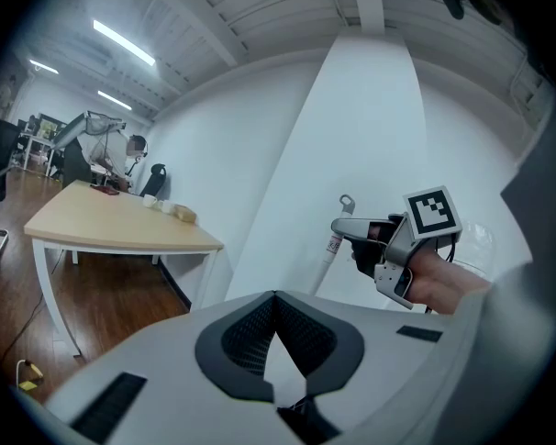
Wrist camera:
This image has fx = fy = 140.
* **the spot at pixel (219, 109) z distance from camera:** 1298 mm
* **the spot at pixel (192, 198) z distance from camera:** 1176 mm
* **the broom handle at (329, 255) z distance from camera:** 239 mm
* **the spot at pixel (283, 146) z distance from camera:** 832 mm
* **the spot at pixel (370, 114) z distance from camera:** 405 mm
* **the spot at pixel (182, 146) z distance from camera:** 1526 mm
